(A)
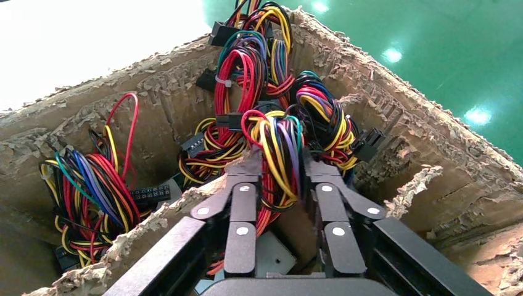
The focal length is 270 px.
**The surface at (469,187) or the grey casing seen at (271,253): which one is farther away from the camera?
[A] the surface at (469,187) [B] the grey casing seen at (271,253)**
[B]

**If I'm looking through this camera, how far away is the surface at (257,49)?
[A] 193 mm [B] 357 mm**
[A]

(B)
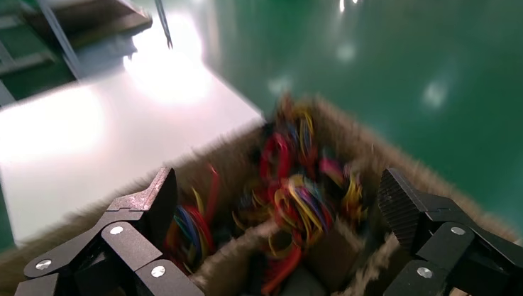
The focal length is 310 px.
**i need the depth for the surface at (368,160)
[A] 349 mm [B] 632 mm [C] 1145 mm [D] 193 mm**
[A]

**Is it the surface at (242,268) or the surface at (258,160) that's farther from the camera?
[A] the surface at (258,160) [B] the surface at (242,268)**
[A]

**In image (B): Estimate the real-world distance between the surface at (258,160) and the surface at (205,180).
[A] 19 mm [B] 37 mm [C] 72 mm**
[C]

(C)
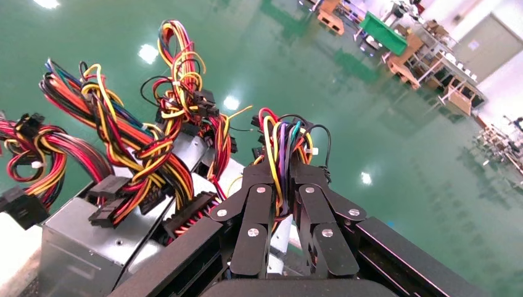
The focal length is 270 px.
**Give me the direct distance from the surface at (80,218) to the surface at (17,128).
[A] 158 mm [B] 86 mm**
[B]

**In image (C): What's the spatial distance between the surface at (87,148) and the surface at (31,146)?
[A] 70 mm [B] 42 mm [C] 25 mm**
[B]

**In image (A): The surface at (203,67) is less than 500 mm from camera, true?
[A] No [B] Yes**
[B]

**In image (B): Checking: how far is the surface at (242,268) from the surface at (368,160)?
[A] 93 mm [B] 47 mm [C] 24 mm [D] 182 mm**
[D]

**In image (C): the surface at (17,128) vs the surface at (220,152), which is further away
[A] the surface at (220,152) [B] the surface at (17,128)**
[A]

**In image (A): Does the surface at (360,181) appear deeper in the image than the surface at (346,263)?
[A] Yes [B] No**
[A]

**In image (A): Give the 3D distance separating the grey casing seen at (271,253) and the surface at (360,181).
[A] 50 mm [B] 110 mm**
[B]

